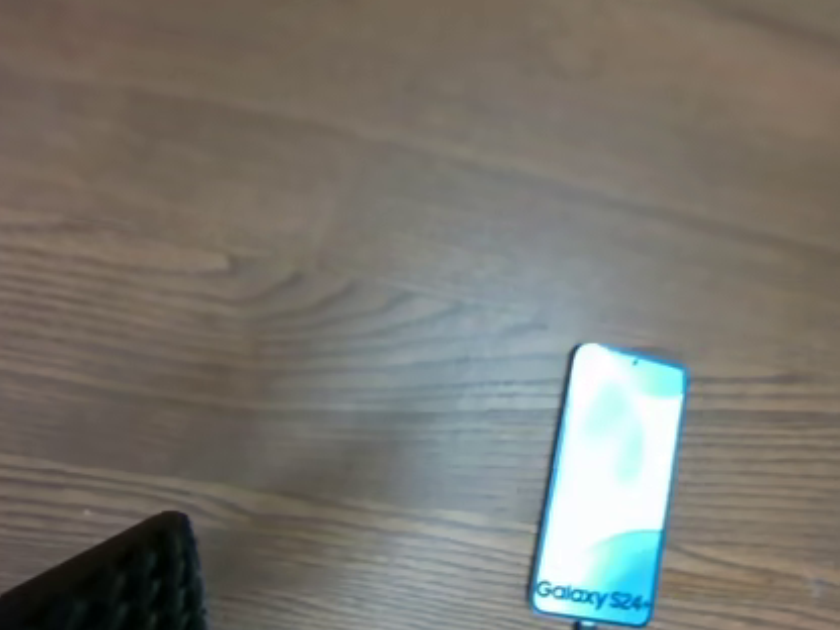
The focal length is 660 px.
In tool terms, how much left/right and up/down until the tool tip points at the phone seen at (594, 576)? 44 mm to the right / 230 mm down.
If I'm looking through this camera, how far away is the phone seen at (594, 576)? Roughly 379 mm.
